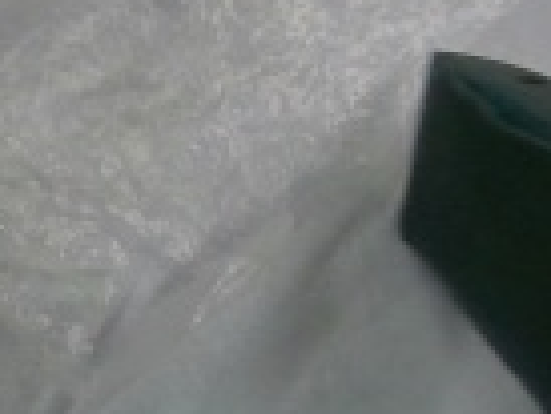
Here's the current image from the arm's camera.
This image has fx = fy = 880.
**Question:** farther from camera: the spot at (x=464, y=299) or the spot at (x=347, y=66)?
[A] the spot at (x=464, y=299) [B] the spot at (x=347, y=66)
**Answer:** B

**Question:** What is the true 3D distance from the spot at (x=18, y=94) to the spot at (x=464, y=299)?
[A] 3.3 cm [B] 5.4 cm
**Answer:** B

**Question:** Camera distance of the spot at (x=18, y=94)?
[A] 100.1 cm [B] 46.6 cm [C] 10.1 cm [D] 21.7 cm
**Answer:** C

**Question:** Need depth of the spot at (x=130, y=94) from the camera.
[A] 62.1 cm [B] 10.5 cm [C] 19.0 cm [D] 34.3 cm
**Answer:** B

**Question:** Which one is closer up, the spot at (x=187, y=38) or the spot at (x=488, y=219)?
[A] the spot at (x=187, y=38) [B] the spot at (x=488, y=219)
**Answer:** B

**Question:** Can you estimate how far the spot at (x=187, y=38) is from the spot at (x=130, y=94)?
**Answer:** 1.1 cm

